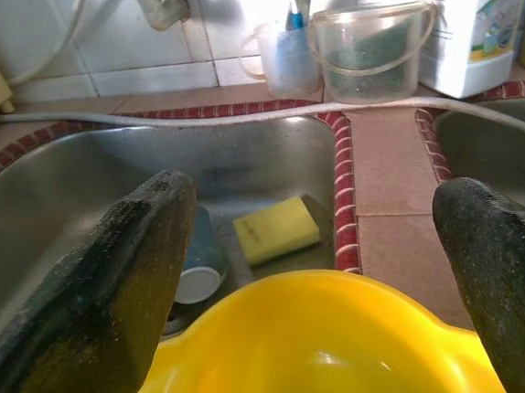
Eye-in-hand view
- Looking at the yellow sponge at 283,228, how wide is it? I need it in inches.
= 3.6
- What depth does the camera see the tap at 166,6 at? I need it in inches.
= 15.9
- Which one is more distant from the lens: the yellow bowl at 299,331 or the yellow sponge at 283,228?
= yellow sponge
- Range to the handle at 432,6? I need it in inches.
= 13.8
